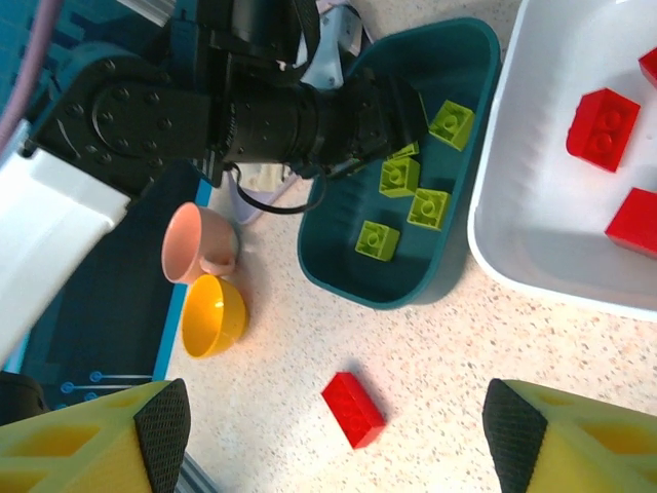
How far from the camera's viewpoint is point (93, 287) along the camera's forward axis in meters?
0.672

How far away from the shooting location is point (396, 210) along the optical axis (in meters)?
0.405

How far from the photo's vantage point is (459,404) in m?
0.322

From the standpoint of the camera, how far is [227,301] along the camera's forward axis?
506mm

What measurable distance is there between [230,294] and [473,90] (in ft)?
1.190

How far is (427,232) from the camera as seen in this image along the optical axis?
0.373 metres

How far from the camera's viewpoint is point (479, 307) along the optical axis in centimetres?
32.7

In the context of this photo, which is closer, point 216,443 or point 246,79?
point 246,79

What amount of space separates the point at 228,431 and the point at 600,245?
0.477 m

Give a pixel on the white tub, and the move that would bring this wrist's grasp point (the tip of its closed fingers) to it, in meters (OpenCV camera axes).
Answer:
(534, 226), offset (0.156, -0.053, 0.214)

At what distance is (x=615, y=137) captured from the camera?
0.874ft

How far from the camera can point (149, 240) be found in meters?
0.726

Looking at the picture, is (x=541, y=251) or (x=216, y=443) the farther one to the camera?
(x=216, y=443)

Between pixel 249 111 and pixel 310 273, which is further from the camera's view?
pixel 310 273

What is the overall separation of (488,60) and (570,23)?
0.062 meters

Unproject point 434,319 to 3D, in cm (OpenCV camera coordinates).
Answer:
(9.2, 6.1, 35.3)

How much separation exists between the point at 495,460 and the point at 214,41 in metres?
0.225

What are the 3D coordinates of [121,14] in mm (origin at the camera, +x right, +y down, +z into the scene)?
(-343, -388, 653)
